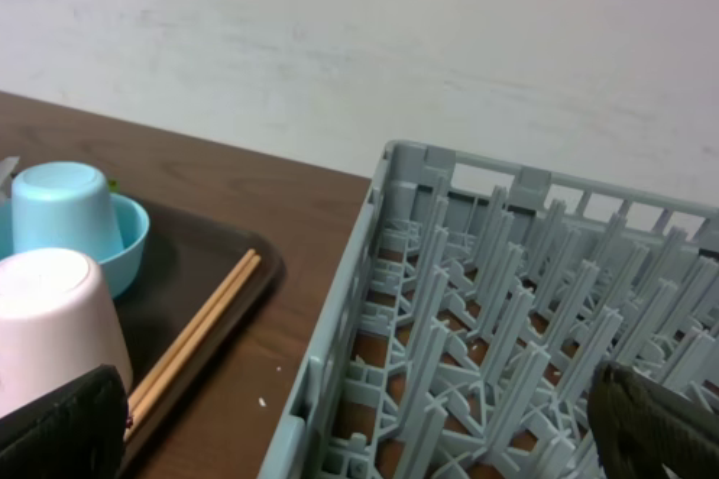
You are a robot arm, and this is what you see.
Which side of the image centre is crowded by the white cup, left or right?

Left.

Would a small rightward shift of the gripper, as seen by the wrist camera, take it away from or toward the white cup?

Away from.

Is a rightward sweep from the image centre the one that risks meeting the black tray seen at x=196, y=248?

No.

